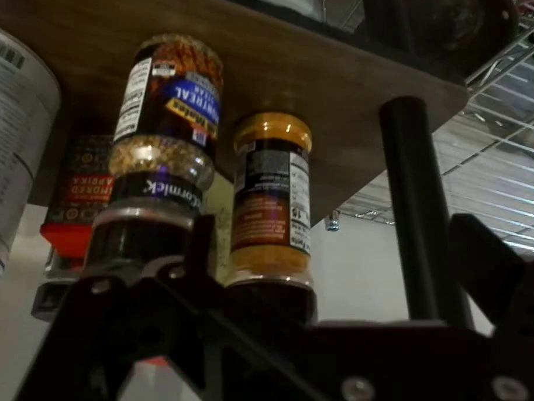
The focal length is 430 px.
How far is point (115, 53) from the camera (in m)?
0.25
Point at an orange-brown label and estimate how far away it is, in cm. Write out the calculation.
Position in the image: (269, 201)
Edge pixels: (235, 194), (308, 196)
Apparent span = √((308 − 235)² + (196 − 194)²) = 73 px
Physical span ≈ 4.8 cm
Depth = focal length × physical span ÷ apparent span = 430 × 4.8 ÷ 73 = 28.3 cm
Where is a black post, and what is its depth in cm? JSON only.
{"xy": [413, 196], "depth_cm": 24.1}
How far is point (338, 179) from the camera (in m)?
0.37
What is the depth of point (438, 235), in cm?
22.8
